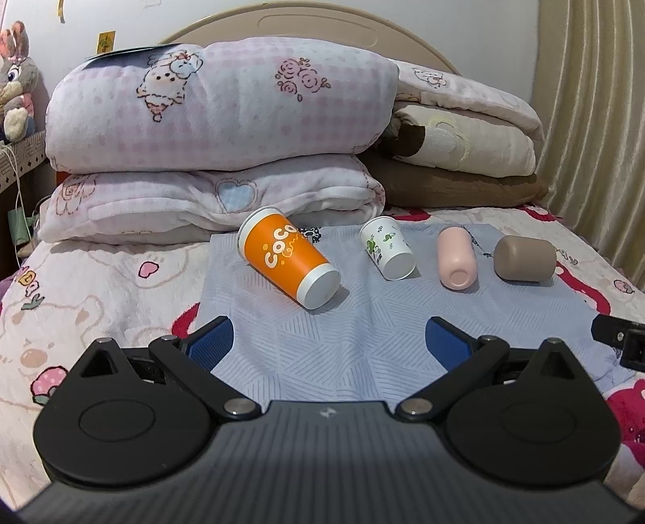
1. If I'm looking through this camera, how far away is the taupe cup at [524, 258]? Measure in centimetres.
41.5
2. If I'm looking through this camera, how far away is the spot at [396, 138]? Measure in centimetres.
64.2
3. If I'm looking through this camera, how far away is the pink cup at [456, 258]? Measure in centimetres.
40.3
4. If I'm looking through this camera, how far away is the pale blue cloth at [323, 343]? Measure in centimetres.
32.2
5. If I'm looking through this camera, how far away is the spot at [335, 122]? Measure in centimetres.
45.8
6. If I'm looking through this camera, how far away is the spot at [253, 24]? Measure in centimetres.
74.1
